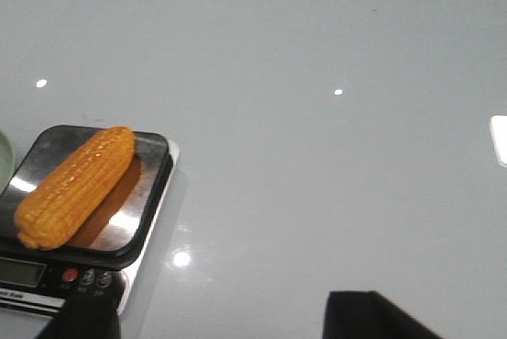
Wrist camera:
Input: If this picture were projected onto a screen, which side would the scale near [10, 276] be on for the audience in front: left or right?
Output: left
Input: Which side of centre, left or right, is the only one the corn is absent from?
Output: right
